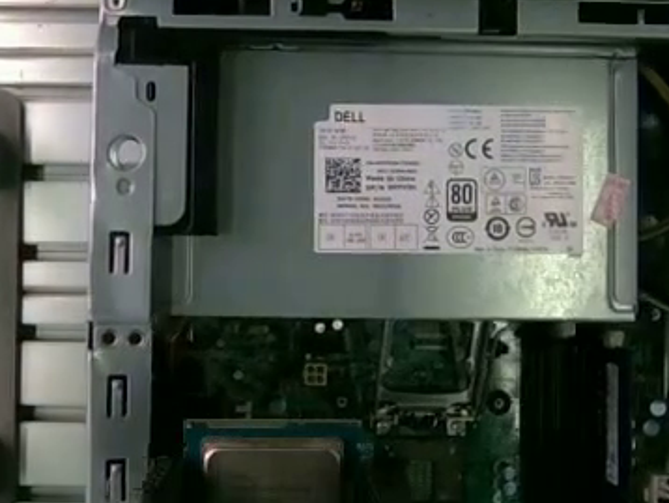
Distance from camera: which is greater, the spot at pixel (333, 457) or the spot at pixel (14, 292)? Reply in plain English.
Answer: The spot at pixel (14, 292) sits farther back.
Distance from camera: which is greater, the spot at pixel (387, 502) or the spot at pixel (298, 83)? Reply in plain English.
Answer: The spot at pixel (298, 83) sits farther back.
Distance from camera: which is greater, the spot at pixel (25, 242) or the spot at pixel (228, 187)? Reply in plain English.
Answer: The spot at pixel (25, 242) sits farther back.
In this picture, how far from the camera is the spot at pixel (572, 253) (cm)? No need to be exact. Reply in plain English.
Answer: Close to 22 cm.
